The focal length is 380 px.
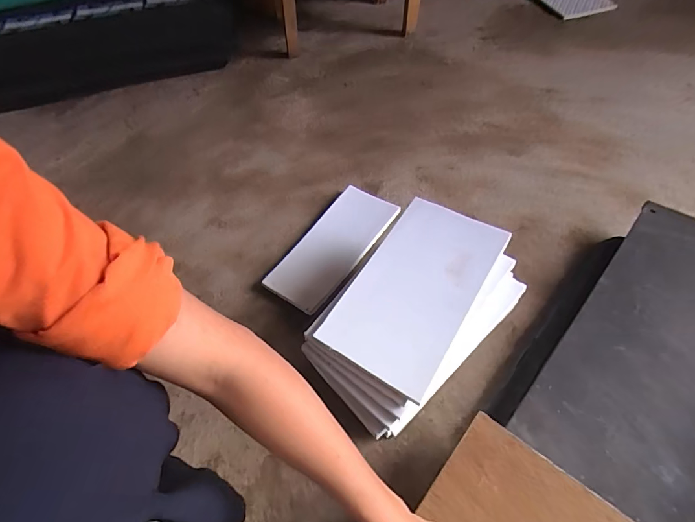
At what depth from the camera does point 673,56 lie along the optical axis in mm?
1125

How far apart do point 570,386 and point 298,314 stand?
1.309ft

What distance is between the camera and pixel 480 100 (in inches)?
38.16

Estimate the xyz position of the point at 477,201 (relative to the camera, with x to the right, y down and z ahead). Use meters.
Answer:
(0.261, -0.120, 0.771)

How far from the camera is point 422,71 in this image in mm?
1074

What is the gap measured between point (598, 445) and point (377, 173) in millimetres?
590

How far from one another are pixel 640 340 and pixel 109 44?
1.55m

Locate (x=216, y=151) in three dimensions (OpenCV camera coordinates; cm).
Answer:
(-32.9, -27.4, 91.9)

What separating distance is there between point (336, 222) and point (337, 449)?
0.49 metres

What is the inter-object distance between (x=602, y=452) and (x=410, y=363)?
0.25 metres

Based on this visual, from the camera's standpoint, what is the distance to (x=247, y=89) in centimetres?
105.1

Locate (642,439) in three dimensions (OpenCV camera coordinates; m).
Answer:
(0.349, 0.210, 0.470)

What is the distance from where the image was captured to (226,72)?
1096mm

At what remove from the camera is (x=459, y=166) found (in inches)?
32.71

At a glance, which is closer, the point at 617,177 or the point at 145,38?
the point at 617,177

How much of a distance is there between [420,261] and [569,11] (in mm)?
1261

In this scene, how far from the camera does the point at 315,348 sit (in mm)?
498

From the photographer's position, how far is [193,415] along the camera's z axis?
0.55 m

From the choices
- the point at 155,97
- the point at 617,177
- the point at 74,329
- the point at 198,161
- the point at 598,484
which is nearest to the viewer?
the point at 74,329

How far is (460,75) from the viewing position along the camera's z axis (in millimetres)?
1057

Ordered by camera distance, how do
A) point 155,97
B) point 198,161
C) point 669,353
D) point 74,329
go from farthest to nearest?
point 155,97
point 198,161
point 669,353
point 74,329

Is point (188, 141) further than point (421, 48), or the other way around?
point (421, 48)
